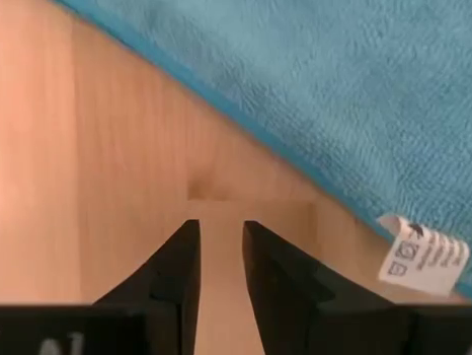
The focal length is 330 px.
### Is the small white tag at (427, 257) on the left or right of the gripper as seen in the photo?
Right

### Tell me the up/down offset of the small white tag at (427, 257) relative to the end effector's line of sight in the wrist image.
Down: 4 mm

